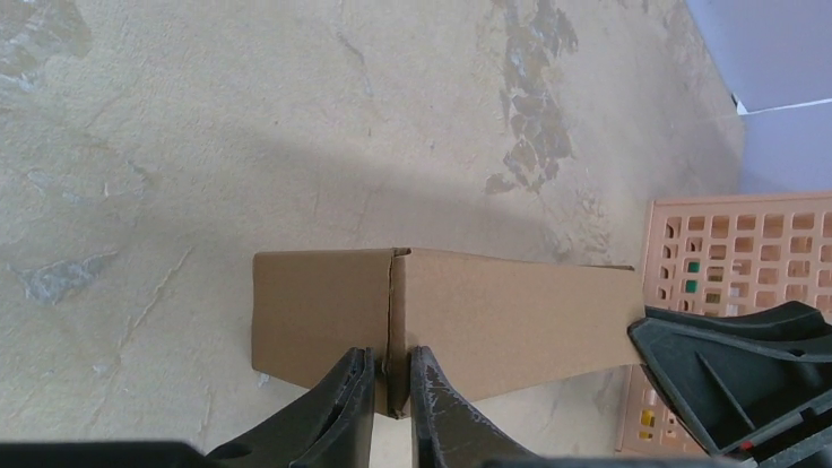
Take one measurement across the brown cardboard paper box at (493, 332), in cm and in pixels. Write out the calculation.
True size ~ 18.1 cm
Edges: (252, 332), (625, 332)
Apparent size = 625 - 252 = 373 px
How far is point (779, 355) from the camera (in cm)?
25.0
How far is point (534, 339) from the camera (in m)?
0.19
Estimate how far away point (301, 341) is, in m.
0.18
